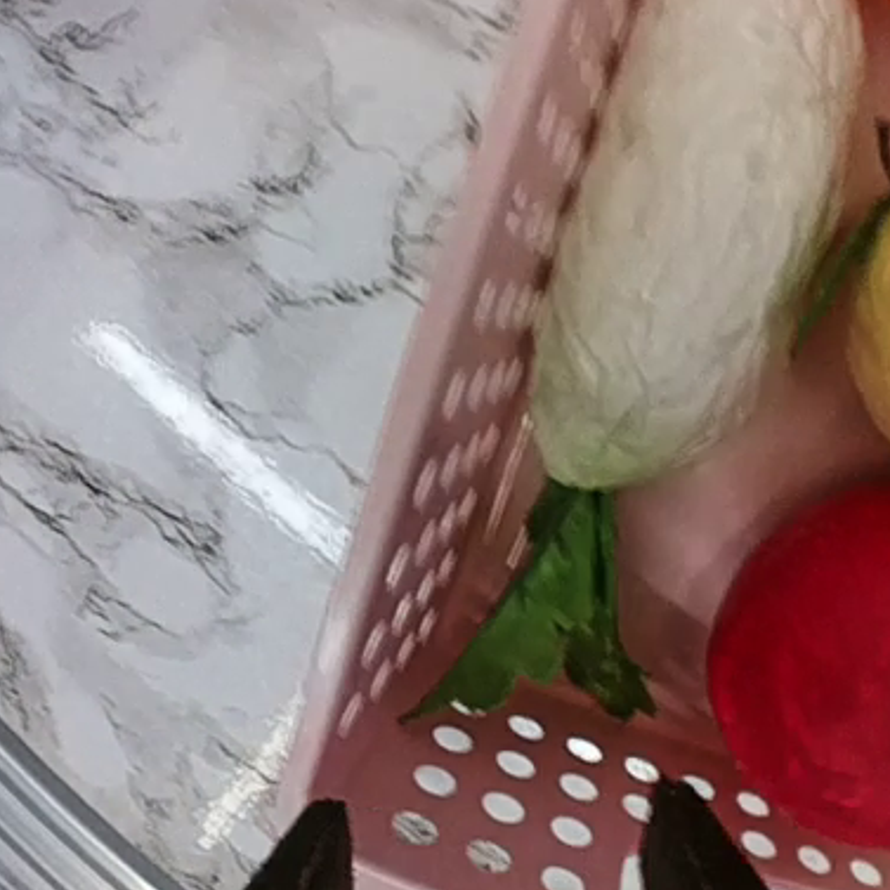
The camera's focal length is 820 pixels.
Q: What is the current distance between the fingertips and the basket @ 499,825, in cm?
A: The distance from the fingertips to the basket @ 499,825 is 5.8cm.
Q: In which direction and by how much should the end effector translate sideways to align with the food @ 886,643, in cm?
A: The left/right displacement of the food @ 886,643 relative to the tool tip is 6.8cm to the right.
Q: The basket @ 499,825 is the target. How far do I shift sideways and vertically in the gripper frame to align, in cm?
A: Aligning the claw with the basket @ 499,825 in the gripper frame takes 0.4cm to the right and 4.6cm down.
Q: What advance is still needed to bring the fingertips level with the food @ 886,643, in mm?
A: The gripper's remaining advance to be level with the food @ 886,643 is 32mm.
